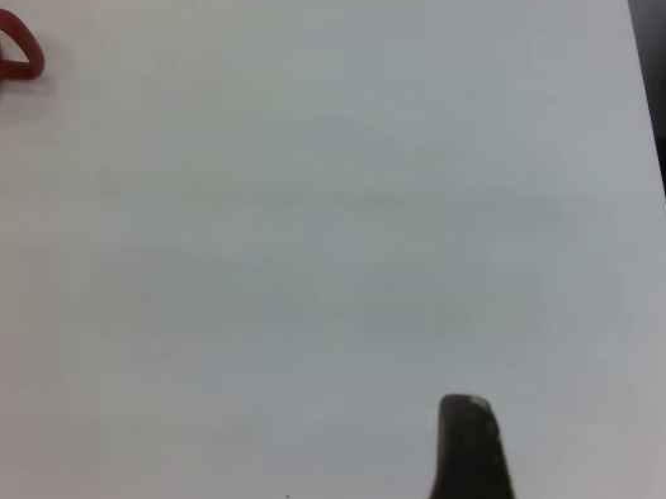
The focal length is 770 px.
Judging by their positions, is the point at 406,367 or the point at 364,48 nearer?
the point at 406,367

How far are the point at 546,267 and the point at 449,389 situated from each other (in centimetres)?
11.1

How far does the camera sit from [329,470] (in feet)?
1.492

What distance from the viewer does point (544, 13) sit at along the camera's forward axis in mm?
626

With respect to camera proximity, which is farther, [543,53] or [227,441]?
[543,53]

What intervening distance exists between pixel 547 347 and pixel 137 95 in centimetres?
34.2

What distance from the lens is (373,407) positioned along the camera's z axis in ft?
1.550

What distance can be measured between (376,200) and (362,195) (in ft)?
0.035

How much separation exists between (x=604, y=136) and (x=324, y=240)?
226 mm

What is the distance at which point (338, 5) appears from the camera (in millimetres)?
622

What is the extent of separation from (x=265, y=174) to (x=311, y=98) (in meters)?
0.075

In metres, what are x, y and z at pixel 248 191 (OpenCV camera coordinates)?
(-0.060, -0.041, 0.540)

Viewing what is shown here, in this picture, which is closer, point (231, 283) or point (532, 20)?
point (231, 283)

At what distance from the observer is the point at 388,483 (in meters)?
0.453

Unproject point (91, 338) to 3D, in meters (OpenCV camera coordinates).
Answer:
(-0.151, 0.056, 0.487)

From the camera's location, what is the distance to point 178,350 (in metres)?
0.486

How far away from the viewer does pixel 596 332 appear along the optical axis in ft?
1.639

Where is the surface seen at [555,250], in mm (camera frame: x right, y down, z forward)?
(151, 0, 526)

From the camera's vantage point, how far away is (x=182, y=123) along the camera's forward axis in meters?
0.564

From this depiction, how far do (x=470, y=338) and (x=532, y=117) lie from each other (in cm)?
18.8

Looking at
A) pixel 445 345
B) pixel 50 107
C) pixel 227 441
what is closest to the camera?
pixel 227 441

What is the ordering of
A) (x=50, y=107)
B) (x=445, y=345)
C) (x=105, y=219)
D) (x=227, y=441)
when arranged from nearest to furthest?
1. (x=227, y=441)
2. (x=445, y=345)
3. (x=105, y=219)
4. (x=50, y=107)

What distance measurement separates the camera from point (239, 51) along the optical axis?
59.8cm
